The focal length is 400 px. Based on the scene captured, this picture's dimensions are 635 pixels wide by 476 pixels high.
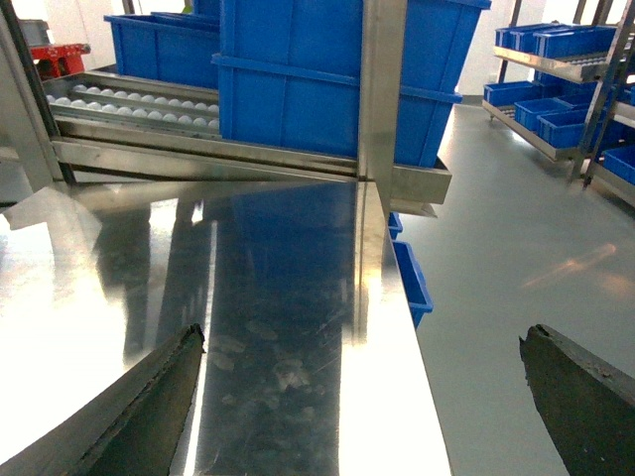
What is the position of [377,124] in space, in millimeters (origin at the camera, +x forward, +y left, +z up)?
(699, -94, 217)

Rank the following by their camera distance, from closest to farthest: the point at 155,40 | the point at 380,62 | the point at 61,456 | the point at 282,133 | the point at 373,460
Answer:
the point at 61,456 → the point at 373,460 → the point at 380,62 → the point at 282,133 → the point at 155,40

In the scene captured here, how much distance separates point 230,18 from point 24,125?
0.41m

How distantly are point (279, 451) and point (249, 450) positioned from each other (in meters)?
0.02

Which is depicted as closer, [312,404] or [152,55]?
[312,404]

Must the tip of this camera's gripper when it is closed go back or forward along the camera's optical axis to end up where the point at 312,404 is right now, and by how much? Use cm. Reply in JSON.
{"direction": "forward", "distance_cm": 22.5}

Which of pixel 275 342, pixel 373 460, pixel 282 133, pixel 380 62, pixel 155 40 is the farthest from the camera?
pixel 155 40

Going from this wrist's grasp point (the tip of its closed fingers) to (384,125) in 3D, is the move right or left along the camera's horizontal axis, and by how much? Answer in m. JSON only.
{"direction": "right", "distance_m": 0.097}

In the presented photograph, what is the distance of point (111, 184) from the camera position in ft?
2.42

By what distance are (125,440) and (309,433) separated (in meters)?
0.26

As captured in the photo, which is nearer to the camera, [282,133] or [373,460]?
[373,460]

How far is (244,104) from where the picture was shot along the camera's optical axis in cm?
78.4

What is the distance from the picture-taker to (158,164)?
753mm

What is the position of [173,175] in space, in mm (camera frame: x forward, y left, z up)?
(764, 293, 139)

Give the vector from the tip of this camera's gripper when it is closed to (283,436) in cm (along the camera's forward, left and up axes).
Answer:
(20.0, 4.0, -12.3)

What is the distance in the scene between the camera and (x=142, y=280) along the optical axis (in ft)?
1.56

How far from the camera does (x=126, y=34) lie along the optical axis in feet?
3.66

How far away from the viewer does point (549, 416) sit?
86 mm

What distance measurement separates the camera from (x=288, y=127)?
802mm

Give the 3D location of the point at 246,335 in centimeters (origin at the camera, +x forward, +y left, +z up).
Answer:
(39.6, 7.8, -8.9)

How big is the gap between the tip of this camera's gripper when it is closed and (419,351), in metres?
0.30

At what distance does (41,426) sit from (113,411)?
0.32 m

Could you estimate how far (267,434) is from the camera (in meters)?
0.30

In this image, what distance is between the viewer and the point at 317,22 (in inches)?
27.62

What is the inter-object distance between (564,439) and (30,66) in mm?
874

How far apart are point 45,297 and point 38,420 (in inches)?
7.08

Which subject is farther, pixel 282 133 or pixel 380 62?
pixel 282 133
